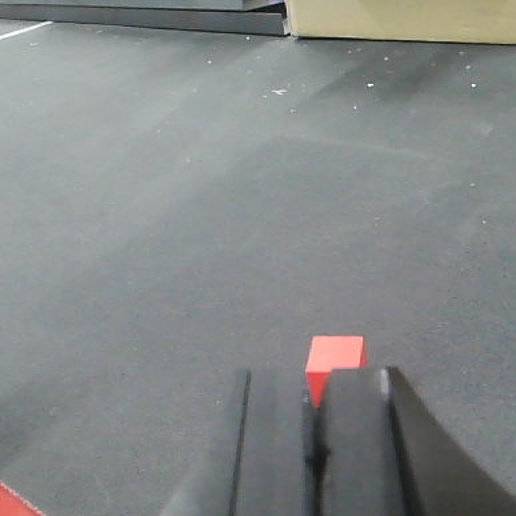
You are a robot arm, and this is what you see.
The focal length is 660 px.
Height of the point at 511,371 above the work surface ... 0.000 m
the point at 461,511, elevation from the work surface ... 0.267 m
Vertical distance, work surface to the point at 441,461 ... 0.262 m
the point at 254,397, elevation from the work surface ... 0.260 m
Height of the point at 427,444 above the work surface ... 0.261 m
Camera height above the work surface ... 0.339 m
